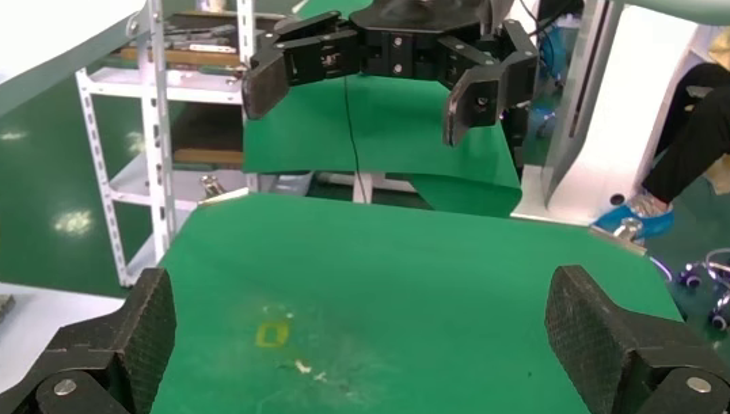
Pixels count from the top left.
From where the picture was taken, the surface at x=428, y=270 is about 0.701 meters away.
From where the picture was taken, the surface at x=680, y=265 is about 2.306 meters away.
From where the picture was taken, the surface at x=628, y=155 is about 1.818 meters away.
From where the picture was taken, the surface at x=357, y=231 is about 0.759 meters away.
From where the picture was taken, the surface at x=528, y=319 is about 0.641 meters away.
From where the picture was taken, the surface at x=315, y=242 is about 0.724 meters away.
